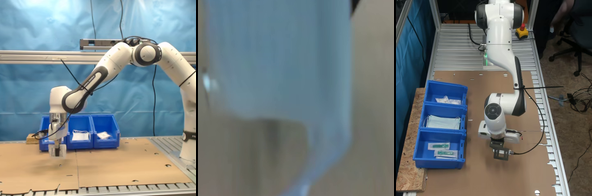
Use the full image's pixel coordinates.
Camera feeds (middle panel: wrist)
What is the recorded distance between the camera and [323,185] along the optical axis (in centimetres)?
15.4

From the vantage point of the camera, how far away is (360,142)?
0.163m

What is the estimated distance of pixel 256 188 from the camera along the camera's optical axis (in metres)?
0.149

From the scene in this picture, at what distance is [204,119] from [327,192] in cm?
4.3

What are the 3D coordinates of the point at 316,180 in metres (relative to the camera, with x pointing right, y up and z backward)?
(0.006, -0.024, -0.153)

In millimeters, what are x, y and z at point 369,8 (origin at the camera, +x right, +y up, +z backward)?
(27, 33, -187)

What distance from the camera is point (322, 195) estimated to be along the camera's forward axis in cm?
15.2

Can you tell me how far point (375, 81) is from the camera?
174 mm

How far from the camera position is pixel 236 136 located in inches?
6.11

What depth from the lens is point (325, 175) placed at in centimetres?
15.5

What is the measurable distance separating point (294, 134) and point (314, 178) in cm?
1.5

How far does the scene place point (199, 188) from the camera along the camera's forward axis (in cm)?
14.6

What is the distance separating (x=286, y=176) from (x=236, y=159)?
0.051ft
